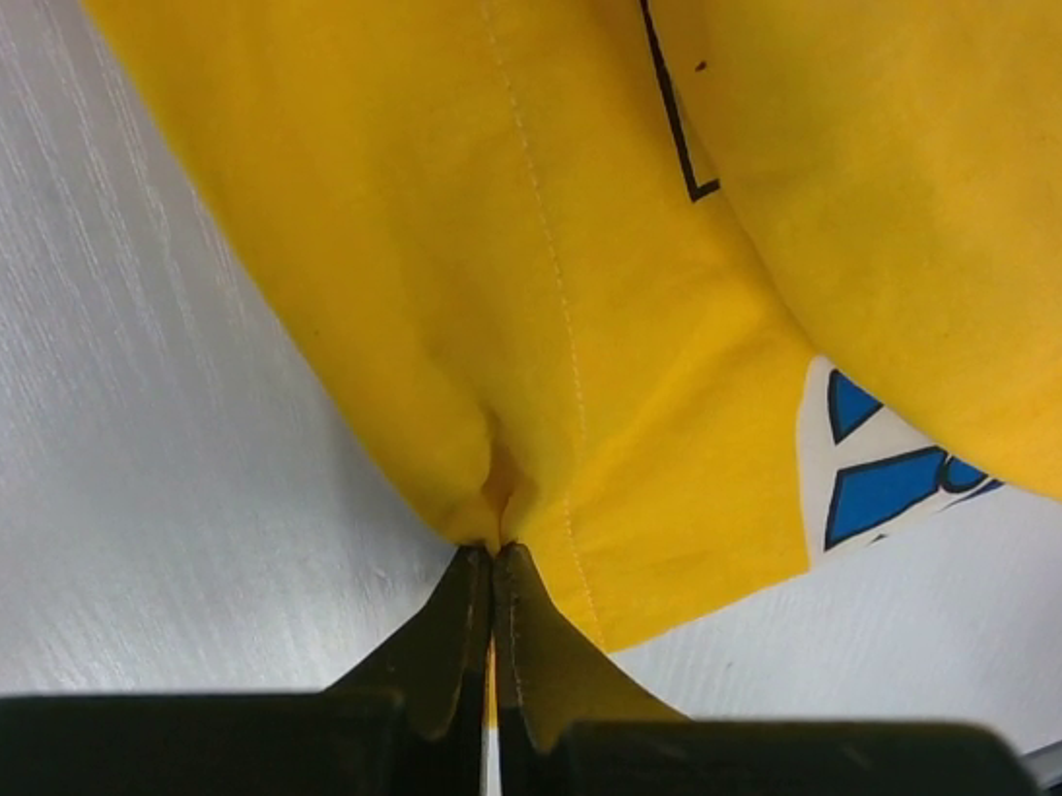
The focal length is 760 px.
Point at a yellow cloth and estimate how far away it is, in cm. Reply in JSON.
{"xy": [562, 348], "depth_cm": 12.6}
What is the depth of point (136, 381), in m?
0.11
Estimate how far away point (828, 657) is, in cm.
21.1
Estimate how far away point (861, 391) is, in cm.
15.6
